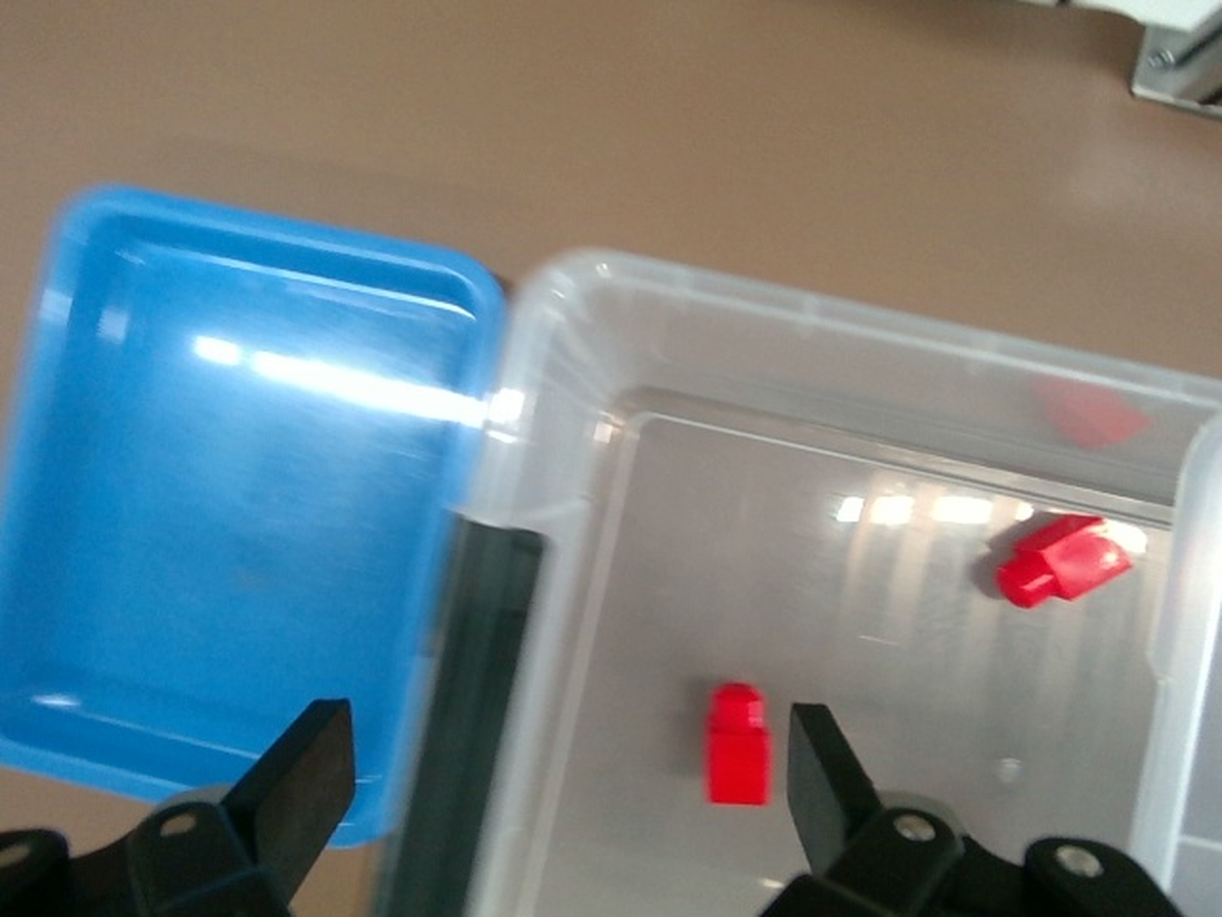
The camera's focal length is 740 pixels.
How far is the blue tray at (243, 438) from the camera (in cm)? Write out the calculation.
Actual span ≈ 32.5 cm
Opposite edges: (167, 793), (288, 223)
Span in pixels = √((288 - 167)² + (793 - 223)²) = 583 px
Depth = focal length · actual span / span in pixels = 740 · 32.5 / 583 = 41.3 cm
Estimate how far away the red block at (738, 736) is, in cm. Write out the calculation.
Actual span ≈ 6.0 cm
Opposite edges: (738, 682), (738, 803)
Span in pixels = 803 - 682 = 121 px
Depth = focal length · actual span / span in pixels = 740 · 6.0 / 121 = 36.7 cm
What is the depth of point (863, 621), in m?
0.415
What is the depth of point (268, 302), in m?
0.437
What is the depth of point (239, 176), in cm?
43.9
